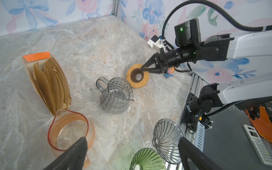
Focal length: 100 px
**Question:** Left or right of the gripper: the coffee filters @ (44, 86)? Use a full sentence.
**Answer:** In the photo, the coffee filters @ (44, 86) is found to the left of the gripper.

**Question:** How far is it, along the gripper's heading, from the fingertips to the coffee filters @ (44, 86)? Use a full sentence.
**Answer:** The fingertips would come level with the coffee filters @ (44, 86) after a forward move of 0.155 m.

